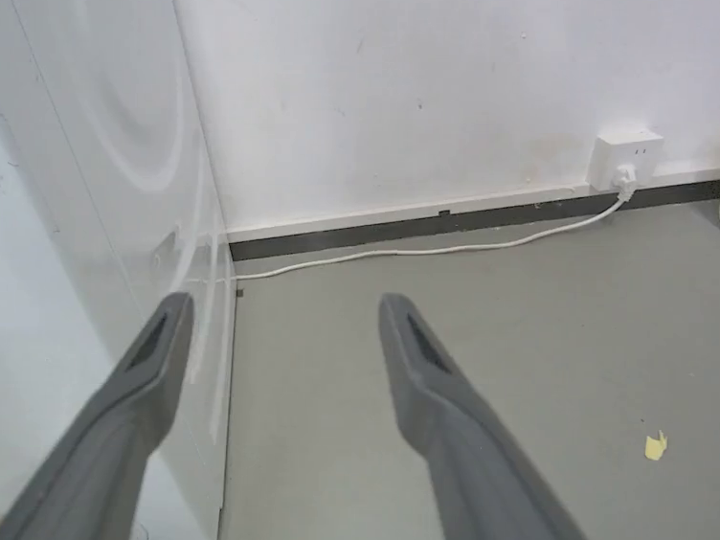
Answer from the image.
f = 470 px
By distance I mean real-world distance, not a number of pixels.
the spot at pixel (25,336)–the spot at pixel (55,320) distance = 1.0 inches
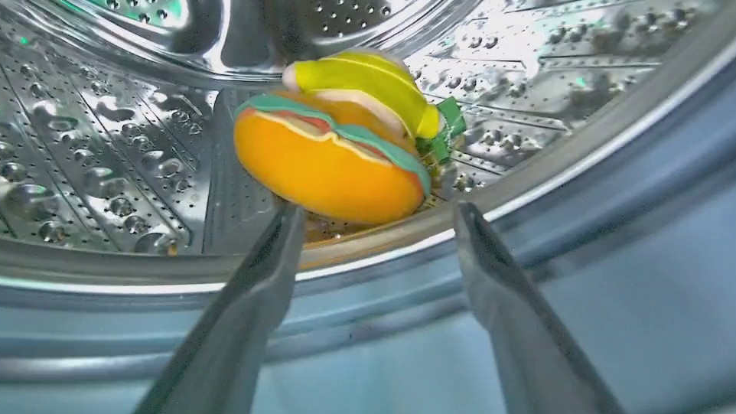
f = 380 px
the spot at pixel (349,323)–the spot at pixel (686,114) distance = 5.5 inches
